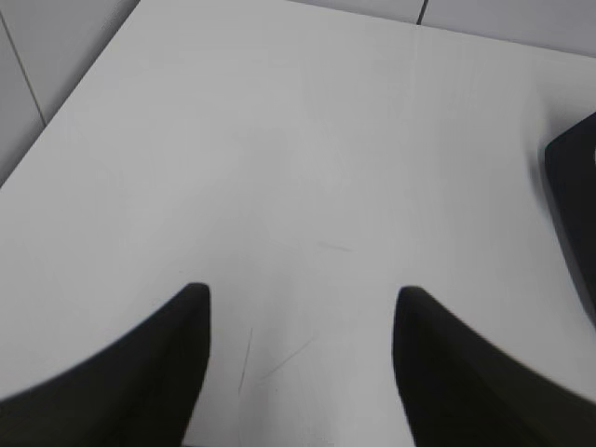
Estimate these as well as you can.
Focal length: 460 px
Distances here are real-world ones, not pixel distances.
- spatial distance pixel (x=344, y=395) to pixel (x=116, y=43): 47.9 cm.
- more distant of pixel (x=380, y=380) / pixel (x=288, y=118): Pixel (x=288, y=118).
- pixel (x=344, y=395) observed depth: 33.5 cm.
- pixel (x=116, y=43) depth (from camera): 56.2 cm.
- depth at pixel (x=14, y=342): 33.6 cm.
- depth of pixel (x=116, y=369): 7.5 cm.
